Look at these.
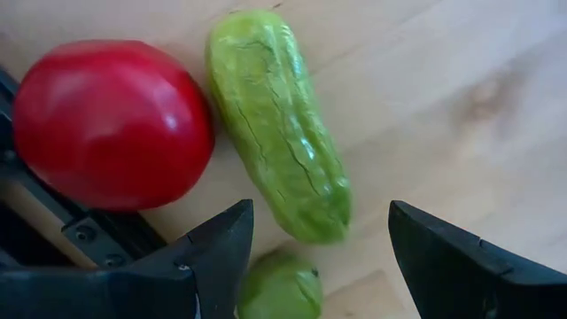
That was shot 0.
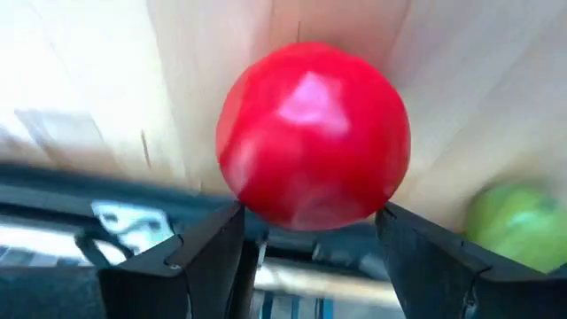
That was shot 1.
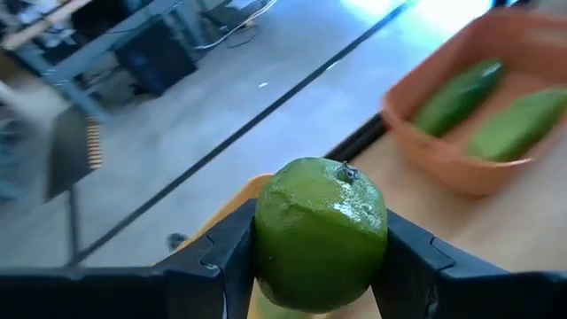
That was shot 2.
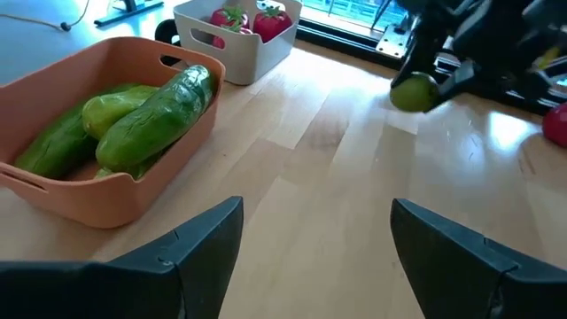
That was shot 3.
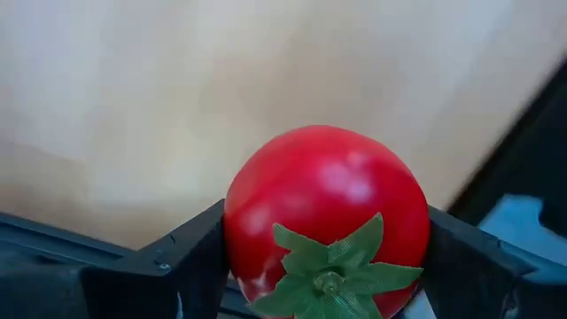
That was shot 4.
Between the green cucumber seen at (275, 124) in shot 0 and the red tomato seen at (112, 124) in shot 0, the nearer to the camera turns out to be the red tomato.
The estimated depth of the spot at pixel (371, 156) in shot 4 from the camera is 78 mm.
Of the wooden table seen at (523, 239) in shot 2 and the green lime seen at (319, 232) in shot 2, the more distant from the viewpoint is the wooden table.
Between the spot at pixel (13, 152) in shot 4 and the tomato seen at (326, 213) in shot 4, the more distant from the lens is the spot at pixel (13, 152) in shot 4.
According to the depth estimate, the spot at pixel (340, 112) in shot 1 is 84 mm from the camera.
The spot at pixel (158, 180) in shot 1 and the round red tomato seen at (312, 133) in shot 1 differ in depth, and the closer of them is the round red tomato seen at (312, 133) in shot 1.
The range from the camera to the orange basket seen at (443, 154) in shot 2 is 268 mm.
